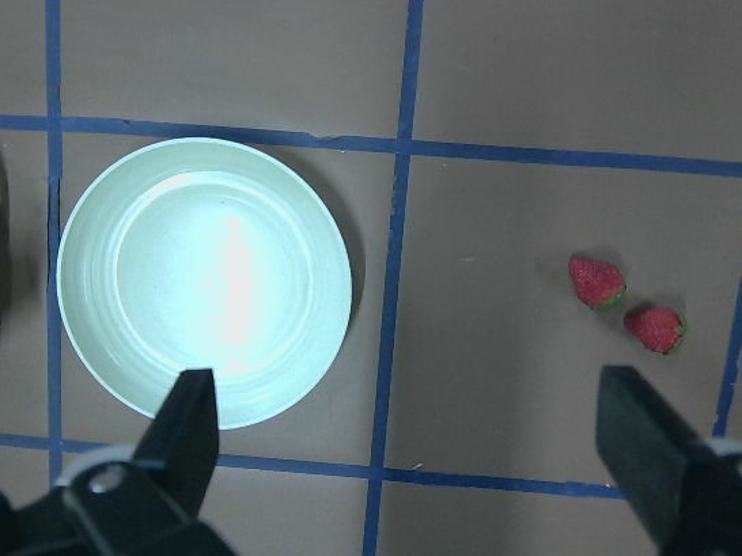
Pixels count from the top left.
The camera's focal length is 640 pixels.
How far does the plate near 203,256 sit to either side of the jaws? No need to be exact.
5 in to the left

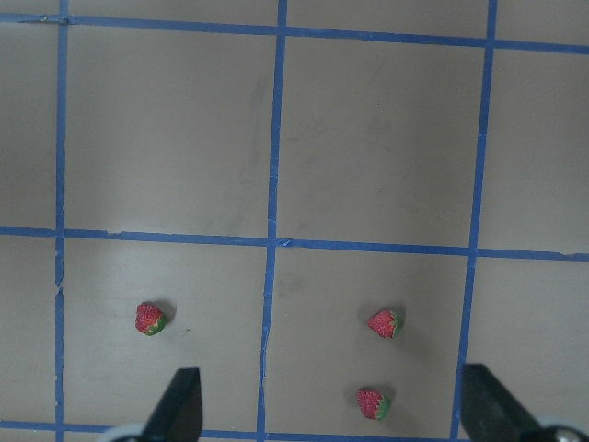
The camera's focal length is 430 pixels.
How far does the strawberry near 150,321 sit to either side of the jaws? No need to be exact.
7 in to the left

